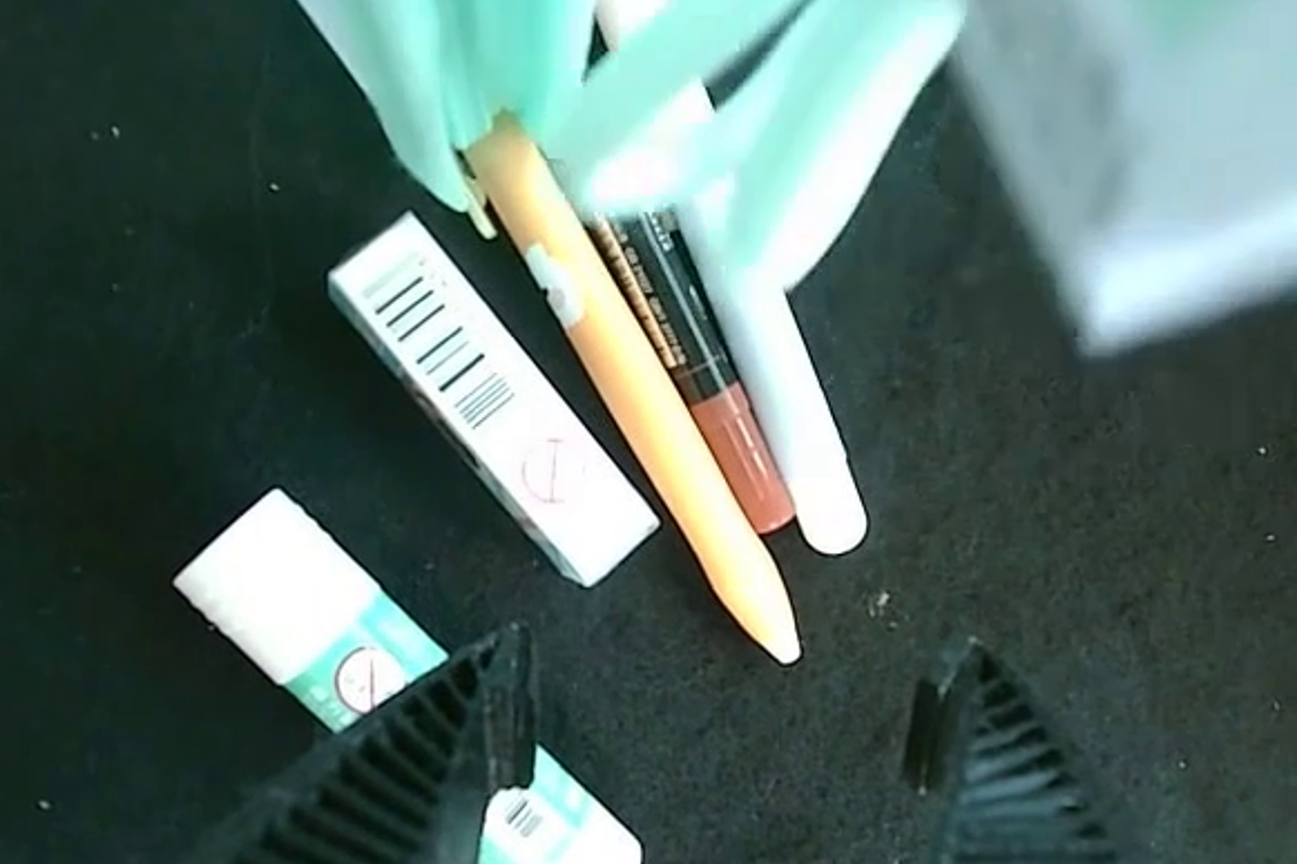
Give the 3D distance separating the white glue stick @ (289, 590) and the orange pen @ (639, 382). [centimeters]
About 6.6 centimeters

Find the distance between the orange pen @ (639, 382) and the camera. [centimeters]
About 17.1 centimeters

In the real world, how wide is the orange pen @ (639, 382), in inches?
About 0.4 inches

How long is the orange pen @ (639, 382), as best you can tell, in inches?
About 4.2 inches

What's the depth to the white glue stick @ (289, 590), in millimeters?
About 156 millimeters

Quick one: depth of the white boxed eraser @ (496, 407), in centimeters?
About 16.1 centimeters

